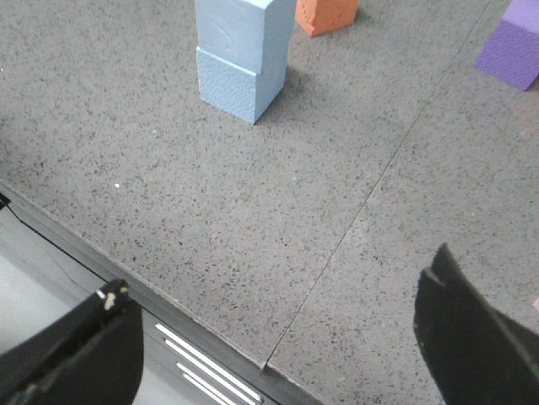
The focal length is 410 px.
The along-axis distance from the fingertips to the purple cube at (509,56) works out to thirty-five centimetres.
To point straight at the purple cube at (509,56), the robot's hand shifts in its camera picture up.
